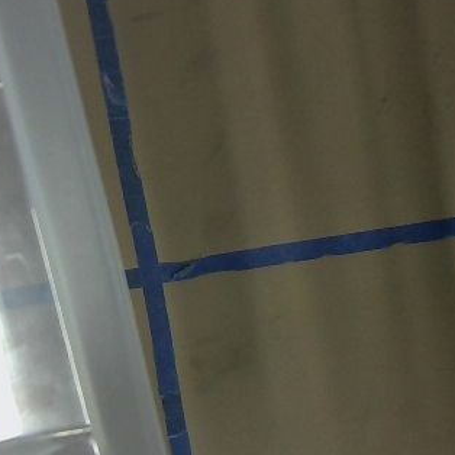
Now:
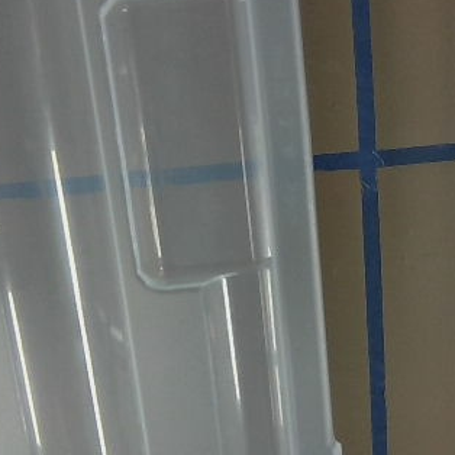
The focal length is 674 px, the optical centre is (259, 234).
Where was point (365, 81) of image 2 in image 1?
out of view
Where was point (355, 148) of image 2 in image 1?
out of view
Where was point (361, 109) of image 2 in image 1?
out of view
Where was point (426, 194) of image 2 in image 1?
out of view
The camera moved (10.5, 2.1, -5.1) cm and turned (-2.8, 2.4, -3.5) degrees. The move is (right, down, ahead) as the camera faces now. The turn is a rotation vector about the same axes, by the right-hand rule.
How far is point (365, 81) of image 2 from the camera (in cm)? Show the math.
In image 1: out of view, so can't triangulate
Estimated depth ~ 37.6 cm
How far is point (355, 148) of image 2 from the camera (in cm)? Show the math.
In image 1: out of view, so can't triangulate
Estimated depth ~ 38.4 cm
